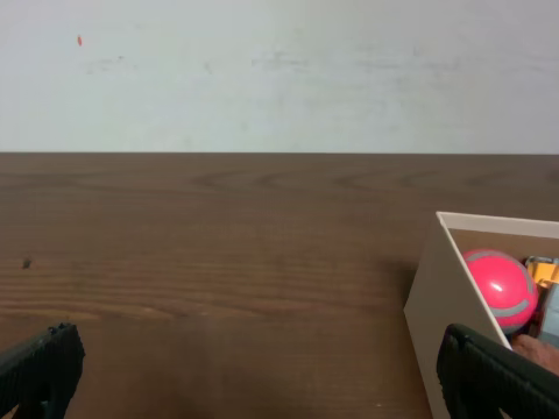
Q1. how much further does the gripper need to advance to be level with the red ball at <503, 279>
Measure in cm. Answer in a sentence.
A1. Only counting the approach direction, the red ball at <503, 279> is forward of the fingertip plane by 11.9 centimetres.

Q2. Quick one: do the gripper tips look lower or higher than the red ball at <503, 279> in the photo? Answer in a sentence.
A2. The gripper tips are lower in the photo.

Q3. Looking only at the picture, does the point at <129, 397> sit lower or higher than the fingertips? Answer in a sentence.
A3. The point at <129, 397> is lower in the picture.

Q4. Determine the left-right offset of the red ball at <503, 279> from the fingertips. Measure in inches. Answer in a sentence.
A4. To line the gripper up with the red ball at <503, 279>, it needs to move 6.1 inches right.

